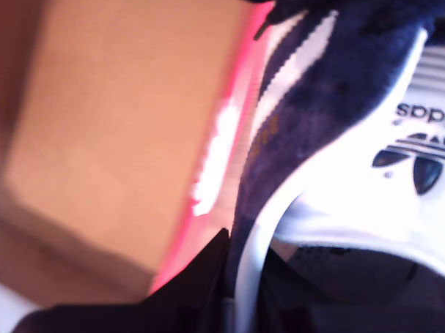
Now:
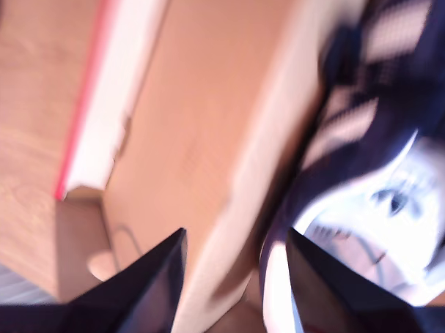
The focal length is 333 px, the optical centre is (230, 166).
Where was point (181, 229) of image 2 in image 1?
on the gripper
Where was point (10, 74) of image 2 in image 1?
out of view
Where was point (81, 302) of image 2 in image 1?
on the gripper
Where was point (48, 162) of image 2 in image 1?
out of view
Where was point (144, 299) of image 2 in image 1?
on the gripper
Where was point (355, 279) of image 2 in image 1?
on the gripper
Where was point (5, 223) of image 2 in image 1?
out of view
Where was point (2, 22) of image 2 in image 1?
out of view
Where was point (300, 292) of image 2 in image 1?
on the gripper
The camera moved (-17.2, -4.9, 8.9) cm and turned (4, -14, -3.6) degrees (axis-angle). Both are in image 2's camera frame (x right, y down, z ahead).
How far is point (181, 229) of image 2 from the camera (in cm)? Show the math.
Same point in image 1: it moves with the camera, so can't triangulate
Depth by eye ≈ 12.8 cm
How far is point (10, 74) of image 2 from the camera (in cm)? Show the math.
Same point in image 1: out of view, so can't triangulate
Depth by eye ≈ 44.3 cm
